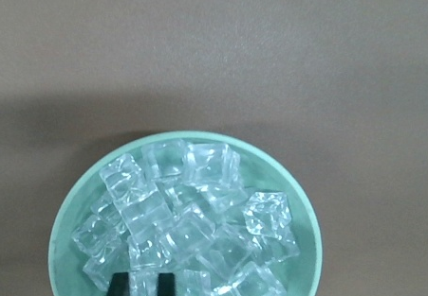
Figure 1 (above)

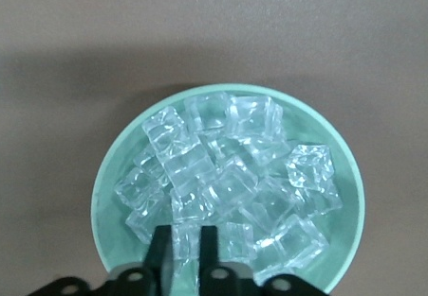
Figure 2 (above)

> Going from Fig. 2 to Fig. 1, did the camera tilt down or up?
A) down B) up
B) up
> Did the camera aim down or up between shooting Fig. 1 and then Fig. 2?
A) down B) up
A) down
